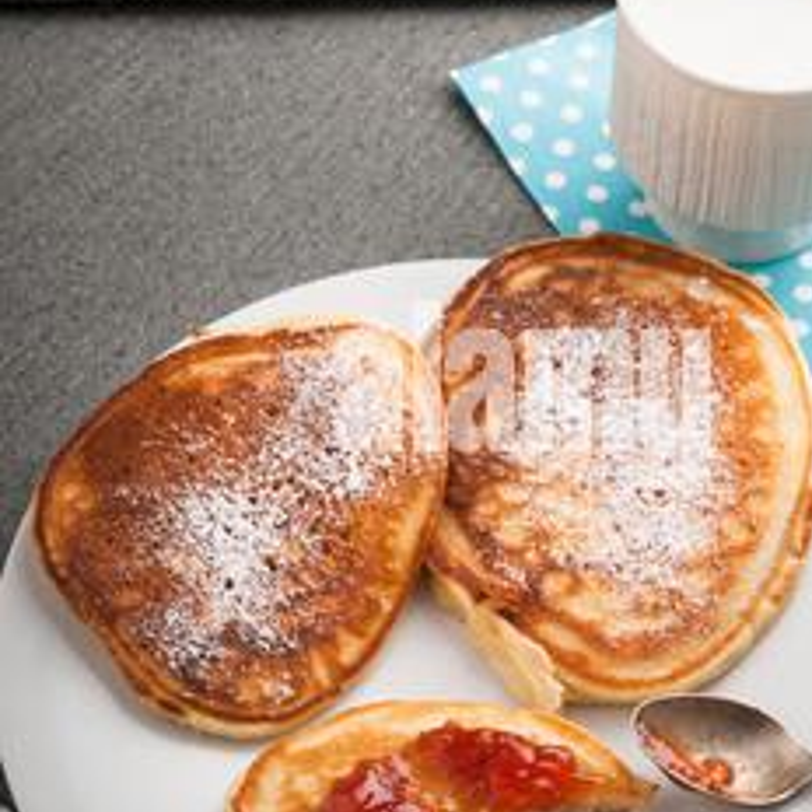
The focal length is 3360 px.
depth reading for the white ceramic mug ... 0.805 m
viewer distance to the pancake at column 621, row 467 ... 0.776 m
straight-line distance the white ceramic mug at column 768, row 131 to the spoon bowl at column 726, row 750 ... 0.157 m
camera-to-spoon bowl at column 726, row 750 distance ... 0.739 m
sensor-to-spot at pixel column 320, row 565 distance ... 0.760 m
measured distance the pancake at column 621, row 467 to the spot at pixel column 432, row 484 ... 0.044 m
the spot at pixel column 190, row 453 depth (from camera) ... 0.775 m
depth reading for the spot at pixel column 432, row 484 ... 0.769 m
